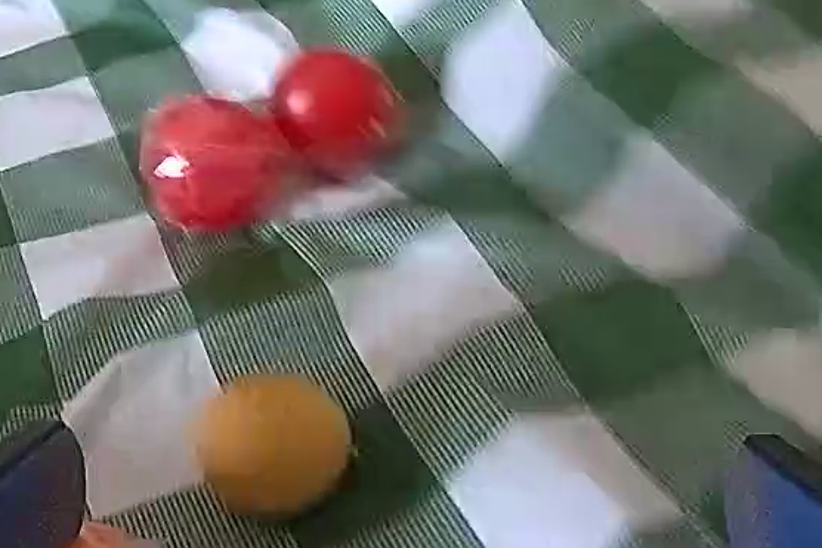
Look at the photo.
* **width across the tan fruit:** 0.03 metres
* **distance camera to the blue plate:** Not found
